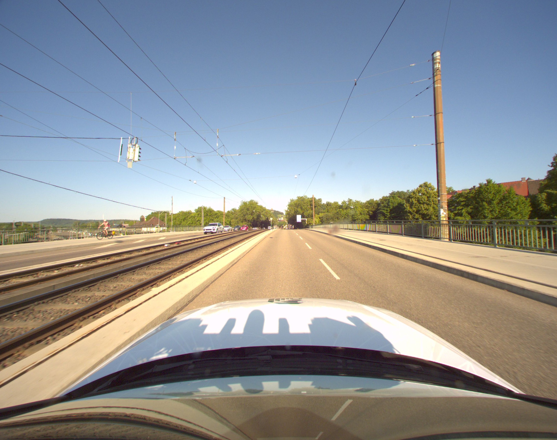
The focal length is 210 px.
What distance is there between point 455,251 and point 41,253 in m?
22.8

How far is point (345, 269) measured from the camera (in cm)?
632

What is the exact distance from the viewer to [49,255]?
39.1 feet

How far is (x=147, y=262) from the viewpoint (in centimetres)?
782

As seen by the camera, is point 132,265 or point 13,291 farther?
point 132,265

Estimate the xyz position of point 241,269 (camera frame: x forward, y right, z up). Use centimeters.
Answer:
(662, -132, -158)

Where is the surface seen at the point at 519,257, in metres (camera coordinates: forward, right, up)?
(6.75, 7.68, -1.24)

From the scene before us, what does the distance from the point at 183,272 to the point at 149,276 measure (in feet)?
2.92

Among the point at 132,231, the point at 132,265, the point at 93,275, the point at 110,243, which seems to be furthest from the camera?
the point at 132,231

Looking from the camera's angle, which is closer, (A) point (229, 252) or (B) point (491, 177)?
(A) point (229, 252)

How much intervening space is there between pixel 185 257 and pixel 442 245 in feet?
39.3

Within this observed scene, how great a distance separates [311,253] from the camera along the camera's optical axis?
953cm

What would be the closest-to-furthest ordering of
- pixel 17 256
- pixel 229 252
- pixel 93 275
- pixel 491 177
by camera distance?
pixel 93 275
pixel 229 252
pixel 17 256
pixel 491 177

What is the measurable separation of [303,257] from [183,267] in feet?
14.4

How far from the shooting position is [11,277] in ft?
19.4

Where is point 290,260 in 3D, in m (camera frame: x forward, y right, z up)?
(7.82, 0.29, -1.56)

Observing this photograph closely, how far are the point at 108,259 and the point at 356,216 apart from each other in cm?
7508

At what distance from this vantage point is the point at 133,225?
27.8m

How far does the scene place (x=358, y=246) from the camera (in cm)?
1168

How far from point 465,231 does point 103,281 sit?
1505 cm

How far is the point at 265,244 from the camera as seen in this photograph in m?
13.4

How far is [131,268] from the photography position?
21.0 ft

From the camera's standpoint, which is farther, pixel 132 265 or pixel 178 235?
pixel 178 235
